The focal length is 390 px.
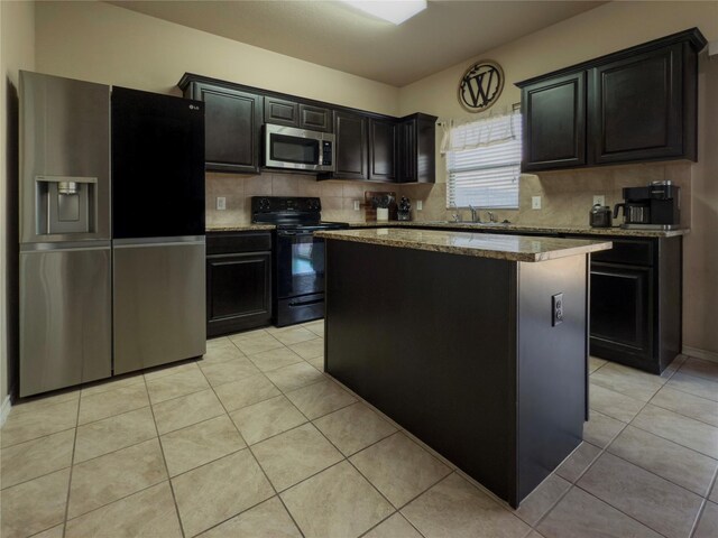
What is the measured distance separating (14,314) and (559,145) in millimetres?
3856

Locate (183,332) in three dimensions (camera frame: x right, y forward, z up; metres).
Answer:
(-1.21, 2.66, -0.44)

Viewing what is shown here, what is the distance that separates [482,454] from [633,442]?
0.82m

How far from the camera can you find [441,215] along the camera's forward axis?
462cm

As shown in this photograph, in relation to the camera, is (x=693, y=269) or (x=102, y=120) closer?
(x=102, y=120)

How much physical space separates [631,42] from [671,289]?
1904mm

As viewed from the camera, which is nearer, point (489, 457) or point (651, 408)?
point (489, 457)

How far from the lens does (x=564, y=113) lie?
3027mm

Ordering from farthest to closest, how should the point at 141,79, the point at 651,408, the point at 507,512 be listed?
the point at 141,79 → the point at 651,408 → the point at 507,512

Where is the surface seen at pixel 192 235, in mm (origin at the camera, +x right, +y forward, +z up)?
(-1131, 2633, 225)

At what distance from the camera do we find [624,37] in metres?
2.99

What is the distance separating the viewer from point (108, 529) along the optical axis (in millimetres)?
1267

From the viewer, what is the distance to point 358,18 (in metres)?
3.30

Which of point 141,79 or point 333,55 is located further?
point 333,55

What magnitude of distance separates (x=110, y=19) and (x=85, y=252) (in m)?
2.11

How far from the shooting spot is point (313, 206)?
4285 millimetres

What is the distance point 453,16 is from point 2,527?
13.4 ft

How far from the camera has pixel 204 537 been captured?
1.23m

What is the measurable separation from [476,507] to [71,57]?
155 inches

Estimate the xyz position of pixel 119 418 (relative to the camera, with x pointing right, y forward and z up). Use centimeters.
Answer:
(-122, 197, -76)

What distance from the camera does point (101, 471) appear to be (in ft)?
5.11

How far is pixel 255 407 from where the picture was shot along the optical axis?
2084 millimetres

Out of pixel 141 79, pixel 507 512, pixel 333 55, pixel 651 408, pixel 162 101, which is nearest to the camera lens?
pixel 507 512
